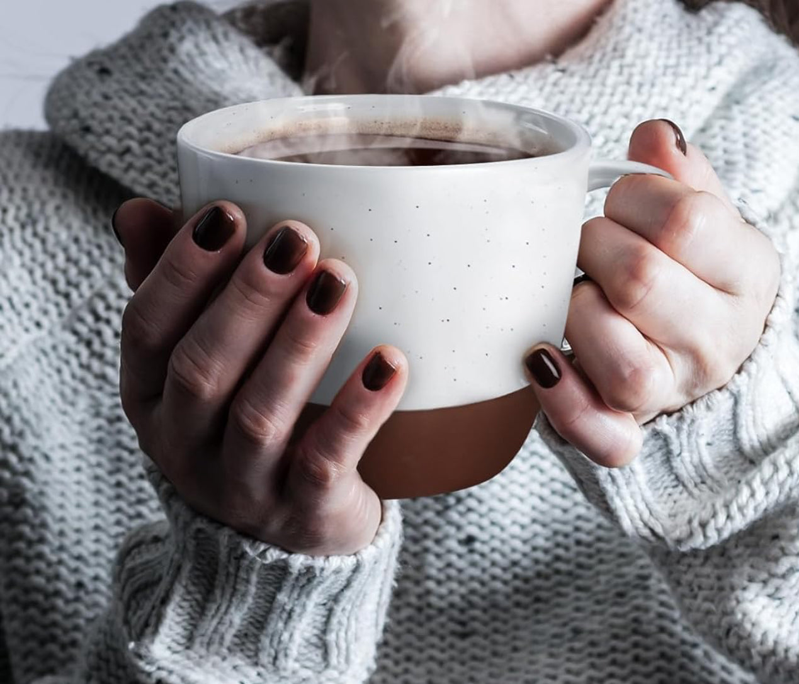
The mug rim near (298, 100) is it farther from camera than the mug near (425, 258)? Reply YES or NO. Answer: YES
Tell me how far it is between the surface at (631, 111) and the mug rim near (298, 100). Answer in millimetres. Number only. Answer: 227
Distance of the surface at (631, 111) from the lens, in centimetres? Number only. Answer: 62.7
